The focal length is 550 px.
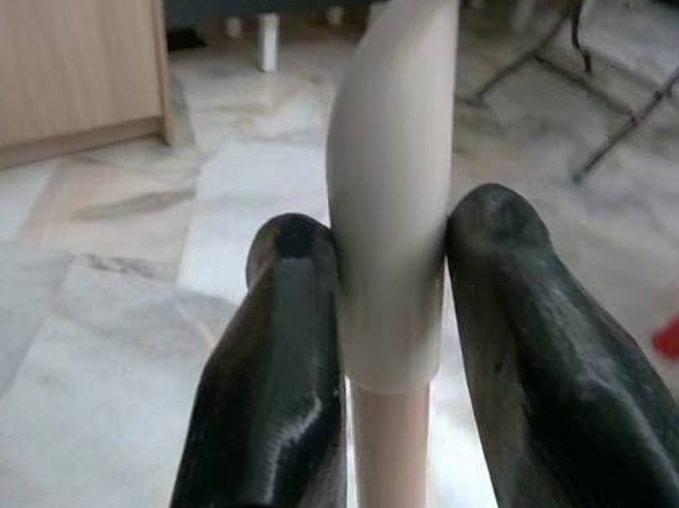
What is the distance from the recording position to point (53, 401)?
31.28 inches

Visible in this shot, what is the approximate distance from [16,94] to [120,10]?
0.800 ft

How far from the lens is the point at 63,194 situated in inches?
42.24

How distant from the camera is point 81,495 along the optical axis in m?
0.714

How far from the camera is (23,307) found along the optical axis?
2.899 ft

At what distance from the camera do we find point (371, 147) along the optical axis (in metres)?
0.085

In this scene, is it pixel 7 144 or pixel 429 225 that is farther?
pixel 7 144

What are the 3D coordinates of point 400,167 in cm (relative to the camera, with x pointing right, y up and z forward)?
(1.0, 1.4, 8.7)

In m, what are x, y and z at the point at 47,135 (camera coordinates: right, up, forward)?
(-0.573, 0.234, 1.046)

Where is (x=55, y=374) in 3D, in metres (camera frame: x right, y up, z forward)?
(-0.432, -0.183, 0.822)

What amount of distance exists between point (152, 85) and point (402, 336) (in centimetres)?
113.7

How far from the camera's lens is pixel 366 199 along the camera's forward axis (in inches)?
3.48

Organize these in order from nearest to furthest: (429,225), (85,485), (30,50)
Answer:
(429,225)
(85,485)
(30,50)

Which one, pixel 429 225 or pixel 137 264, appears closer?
pixel 429 225

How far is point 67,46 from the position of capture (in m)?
0.957

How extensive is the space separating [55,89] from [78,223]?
0.838ft

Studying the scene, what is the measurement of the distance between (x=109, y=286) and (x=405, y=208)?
94.5 cm

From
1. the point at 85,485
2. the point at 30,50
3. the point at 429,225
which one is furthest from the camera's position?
the point at 30,50

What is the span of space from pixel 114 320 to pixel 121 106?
0.466m

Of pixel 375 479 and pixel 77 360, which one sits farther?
pixel 77 360

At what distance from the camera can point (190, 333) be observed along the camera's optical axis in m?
0.898

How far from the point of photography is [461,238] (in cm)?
8.5

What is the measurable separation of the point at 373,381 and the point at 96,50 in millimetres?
1076
